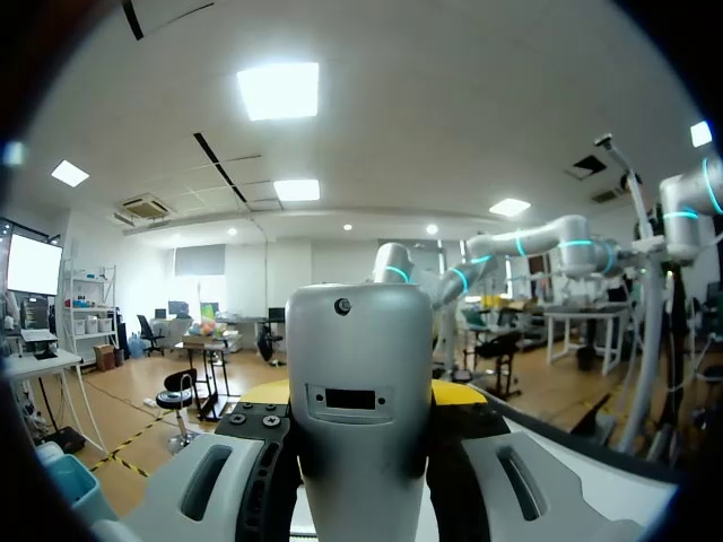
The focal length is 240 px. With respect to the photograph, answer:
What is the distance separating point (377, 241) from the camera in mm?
5243

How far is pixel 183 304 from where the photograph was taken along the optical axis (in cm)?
417.0

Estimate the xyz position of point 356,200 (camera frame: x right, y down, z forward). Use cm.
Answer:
(-17.3, -125.7, 366.2)

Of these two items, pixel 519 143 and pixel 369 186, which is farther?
pixel 369 186

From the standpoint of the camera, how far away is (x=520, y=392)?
189.4 centimetres

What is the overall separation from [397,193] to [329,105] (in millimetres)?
2034

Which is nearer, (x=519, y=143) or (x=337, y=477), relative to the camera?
(x=337, y=477)

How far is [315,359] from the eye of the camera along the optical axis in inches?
2.78

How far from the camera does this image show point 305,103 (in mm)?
1461

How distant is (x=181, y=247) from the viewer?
433.2 cm

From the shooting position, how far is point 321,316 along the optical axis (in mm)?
71

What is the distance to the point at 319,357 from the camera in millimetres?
70

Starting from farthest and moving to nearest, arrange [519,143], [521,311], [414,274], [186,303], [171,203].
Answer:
[186,303] > [521,311] > [171,203] > [519,143] > [414,274]

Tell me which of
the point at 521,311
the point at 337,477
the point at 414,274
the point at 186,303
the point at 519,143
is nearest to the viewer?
the point at 337,477

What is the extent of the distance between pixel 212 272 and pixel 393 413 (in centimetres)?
553.0

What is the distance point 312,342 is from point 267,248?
5.161 m

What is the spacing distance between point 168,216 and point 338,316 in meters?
4.753

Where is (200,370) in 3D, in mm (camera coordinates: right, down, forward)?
(-2449, 1345, 2703)

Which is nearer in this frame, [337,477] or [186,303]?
[337,477]

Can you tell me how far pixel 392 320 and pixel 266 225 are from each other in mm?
4551

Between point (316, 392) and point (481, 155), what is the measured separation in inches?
117.15

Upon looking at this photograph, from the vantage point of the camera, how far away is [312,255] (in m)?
4.919

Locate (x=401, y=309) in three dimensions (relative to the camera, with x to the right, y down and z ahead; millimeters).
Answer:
(10, 9, 70)
